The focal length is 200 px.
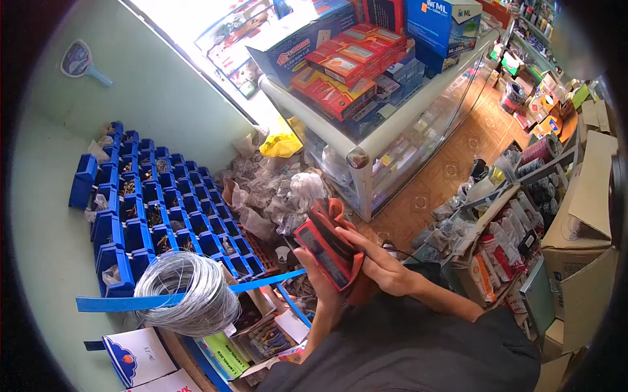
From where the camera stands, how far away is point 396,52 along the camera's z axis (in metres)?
0.34

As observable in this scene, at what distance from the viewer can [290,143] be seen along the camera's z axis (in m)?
1.46

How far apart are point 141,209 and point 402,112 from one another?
3.294 ft

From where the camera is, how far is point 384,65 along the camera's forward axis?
0.36 metres

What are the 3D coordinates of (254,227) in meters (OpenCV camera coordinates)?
(-0.464, 0.200, 1.417)

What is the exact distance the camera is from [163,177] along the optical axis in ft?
3.13

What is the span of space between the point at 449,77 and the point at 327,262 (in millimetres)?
509

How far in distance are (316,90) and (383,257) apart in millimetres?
339

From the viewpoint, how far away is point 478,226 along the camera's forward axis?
21.04 inches

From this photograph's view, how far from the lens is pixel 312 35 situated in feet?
1.05

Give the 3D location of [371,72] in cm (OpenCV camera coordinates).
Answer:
(11.1, -26.7, 34.8)

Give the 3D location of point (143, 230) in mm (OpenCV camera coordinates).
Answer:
(-698, 123, 571)

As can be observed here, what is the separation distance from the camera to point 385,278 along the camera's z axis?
0.26m

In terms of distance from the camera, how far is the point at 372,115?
497 millimetres

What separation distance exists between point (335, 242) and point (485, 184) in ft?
3.94

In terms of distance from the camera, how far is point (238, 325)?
0.74 m

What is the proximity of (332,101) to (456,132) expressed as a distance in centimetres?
160.9

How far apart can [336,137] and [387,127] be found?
0.335ft
